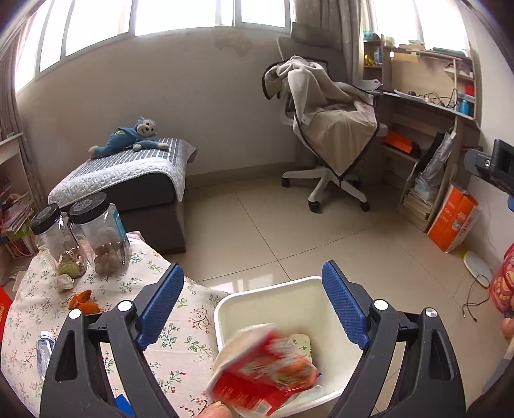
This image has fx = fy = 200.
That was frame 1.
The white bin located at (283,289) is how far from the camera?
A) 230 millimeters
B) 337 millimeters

B

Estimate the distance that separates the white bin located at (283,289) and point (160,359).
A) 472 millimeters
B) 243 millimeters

B

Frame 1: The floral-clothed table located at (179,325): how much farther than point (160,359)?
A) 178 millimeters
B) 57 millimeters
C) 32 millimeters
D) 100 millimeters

B

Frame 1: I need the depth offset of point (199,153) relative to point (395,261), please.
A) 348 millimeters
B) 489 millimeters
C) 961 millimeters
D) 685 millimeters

B

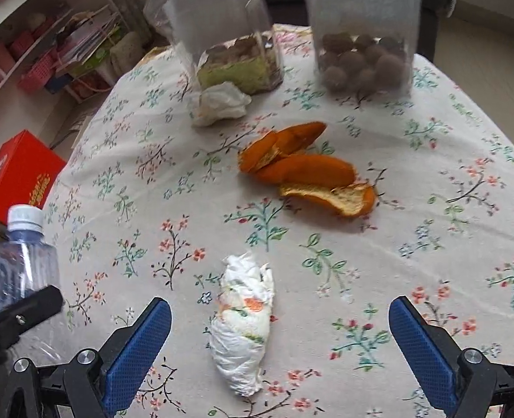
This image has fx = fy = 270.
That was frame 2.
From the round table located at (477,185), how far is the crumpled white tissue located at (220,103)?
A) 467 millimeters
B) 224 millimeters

B

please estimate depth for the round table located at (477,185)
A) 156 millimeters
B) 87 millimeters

A

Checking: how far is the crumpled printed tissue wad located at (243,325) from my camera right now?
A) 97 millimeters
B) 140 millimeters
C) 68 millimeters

B

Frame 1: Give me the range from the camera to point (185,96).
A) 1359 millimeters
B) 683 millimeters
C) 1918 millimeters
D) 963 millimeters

D

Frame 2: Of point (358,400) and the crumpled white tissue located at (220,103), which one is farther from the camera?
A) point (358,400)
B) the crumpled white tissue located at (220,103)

B

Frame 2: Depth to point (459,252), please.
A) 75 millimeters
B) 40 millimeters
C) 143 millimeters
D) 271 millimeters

C

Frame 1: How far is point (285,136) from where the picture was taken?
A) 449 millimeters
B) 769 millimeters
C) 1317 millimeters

C

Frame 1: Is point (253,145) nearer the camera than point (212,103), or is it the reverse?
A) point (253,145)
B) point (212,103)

B

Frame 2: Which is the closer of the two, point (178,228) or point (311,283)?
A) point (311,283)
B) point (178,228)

A

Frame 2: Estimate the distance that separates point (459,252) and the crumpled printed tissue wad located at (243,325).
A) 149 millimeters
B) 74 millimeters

A

